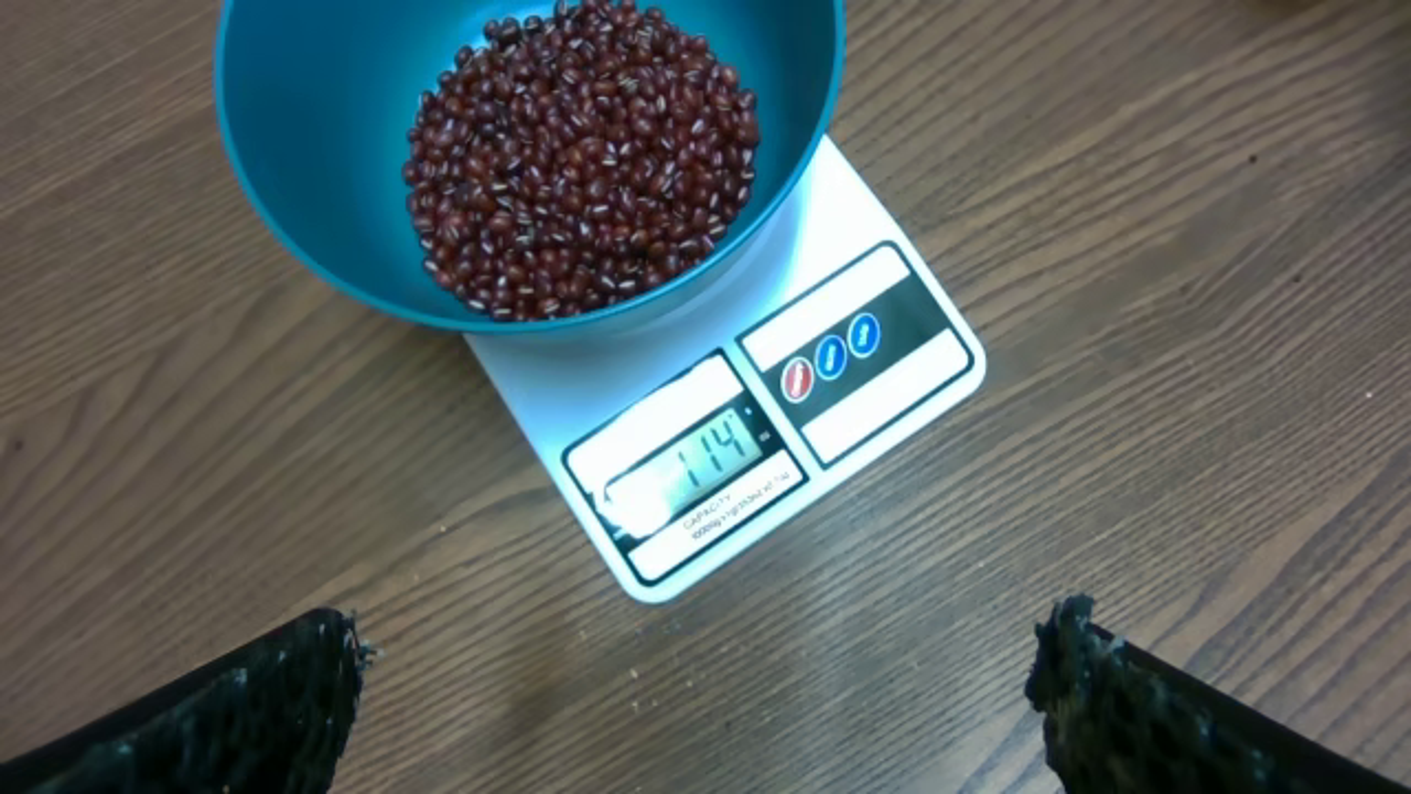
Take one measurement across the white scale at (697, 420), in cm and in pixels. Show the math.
True span ~ 15.2 cm
Edges: (554, 478), (912, 245)
Span in pixels = sqrt((912 - 554)**2 + (478 - 245)**2) = 427 px
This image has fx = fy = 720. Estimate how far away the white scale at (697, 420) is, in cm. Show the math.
Depth = focal length * true span / span in pixels = 720 * 15.2 / 427 = 25.6 cm
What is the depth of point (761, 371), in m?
0.252
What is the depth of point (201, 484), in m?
0.271
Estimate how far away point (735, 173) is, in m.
0.237
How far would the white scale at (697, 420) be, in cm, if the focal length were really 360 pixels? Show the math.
Depth = focal length * true span / span in pixels = 360 * 15.2 / 427 = 12.8 cm
